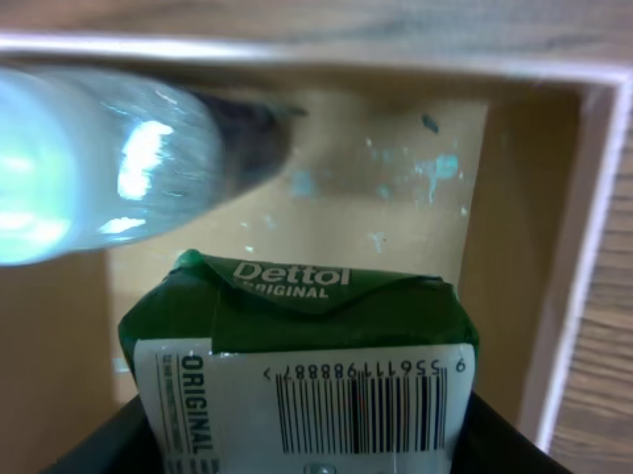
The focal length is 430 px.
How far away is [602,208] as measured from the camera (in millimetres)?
97

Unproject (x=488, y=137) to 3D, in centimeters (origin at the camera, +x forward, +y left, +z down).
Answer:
(18.7, -7.5, -4.3)

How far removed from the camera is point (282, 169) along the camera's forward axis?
7.97 inches

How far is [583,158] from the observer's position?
0.328 feet

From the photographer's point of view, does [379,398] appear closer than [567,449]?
Yes

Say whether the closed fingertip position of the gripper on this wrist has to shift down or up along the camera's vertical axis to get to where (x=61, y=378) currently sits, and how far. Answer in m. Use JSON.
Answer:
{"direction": "down", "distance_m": 0.032}

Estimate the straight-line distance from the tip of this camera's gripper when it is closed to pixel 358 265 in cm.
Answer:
12.0

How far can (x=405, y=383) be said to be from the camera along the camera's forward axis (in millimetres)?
65

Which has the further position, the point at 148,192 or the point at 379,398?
the point at 148,192

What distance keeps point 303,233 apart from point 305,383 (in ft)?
0.479

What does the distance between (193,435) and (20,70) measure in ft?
0.263

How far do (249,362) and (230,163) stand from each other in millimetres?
71

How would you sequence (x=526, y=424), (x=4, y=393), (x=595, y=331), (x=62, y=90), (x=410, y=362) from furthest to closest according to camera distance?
(x=595, y=331) > (x=4, y=393) > (x=526, y=424) > (x=62, y=90) > (x=410, y=362)

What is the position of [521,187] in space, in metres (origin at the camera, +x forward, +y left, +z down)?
(0.144, -0.068, -0.017)

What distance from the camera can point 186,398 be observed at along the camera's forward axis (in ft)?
0.219

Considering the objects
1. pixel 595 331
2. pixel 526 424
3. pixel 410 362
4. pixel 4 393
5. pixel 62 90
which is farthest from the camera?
pixel 595 331

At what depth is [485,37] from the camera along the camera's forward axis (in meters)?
0.181

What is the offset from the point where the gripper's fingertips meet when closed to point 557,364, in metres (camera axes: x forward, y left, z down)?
(0.011, -0.062, -0.003)

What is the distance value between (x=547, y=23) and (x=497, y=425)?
0.577 ft

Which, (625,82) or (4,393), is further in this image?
(4,393)

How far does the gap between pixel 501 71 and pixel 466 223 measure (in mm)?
114

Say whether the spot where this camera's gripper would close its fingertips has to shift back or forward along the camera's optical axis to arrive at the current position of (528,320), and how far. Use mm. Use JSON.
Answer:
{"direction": "forward", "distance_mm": 29}

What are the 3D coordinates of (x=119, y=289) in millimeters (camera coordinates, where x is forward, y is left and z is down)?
(229, 107, 28)

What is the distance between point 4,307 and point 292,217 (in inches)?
4.84

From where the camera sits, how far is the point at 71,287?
20.0cm

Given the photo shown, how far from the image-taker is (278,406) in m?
0.067

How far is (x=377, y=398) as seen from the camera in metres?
0.066
